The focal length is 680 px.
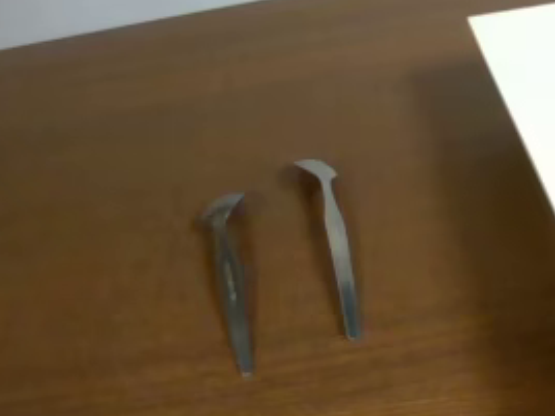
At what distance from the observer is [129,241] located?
37.9 centimetres

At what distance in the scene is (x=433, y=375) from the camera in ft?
0.885

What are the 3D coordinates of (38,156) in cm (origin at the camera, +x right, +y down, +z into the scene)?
(-16.1, -3.5, 47.1)

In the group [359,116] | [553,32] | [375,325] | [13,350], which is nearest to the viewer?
[375,325]

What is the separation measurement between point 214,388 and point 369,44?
0.301 m

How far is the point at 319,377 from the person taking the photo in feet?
0.924

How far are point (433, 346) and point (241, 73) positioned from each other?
28.8 cm

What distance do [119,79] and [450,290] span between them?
337 millimetres

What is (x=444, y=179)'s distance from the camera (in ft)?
1.188

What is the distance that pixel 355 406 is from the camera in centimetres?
26.7

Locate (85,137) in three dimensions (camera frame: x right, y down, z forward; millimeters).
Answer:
(-131, -48, 477)

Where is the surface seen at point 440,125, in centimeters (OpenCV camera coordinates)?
(9.8, -5.0, 40.0)

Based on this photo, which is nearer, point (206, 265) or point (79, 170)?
point (206, 265)

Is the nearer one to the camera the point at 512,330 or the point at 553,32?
the point at 512,330

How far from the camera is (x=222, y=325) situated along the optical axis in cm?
31.6

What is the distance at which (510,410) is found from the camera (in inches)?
9.83

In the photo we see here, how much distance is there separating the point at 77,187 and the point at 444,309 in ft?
0.812

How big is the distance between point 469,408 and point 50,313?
0.697ft

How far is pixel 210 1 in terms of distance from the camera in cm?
60.6

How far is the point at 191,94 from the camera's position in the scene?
493mm

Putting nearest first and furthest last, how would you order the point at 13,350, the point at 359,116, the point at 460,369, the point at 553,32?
the point at 460,369 → the point at 13,350 → the point at 553,32 → the point at 359,116

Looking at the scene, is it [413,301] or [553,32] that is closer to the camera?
[413,301]

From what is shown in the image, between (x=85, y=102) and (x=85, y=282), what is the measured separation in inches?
7.91
